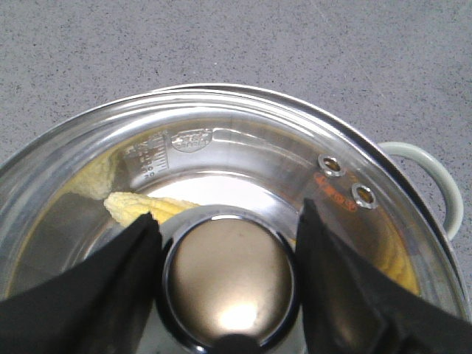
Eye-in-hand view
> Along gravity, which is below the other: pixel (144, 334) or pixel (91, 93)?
Pixel (91, 93).
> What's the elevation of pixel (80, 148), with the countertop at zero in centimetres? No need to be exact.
~13 cm.
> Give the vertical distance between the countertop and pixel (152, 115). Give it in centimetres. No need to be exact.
~13 cm.
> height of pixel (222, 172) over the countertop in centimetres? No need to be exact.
~8 cm.
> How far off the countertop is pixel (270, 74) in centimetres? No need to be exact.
~0 cm.
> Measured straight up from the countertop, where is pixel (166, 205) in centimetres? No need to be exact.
~9 cm.
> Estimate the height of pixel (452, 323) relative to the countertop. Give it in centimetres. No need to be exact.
~24 cm.
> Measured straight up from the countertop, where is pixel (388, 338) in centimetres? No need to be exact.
~24 cm.
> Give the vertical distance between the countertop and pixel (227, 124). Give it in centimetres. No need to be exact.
~12 cm.
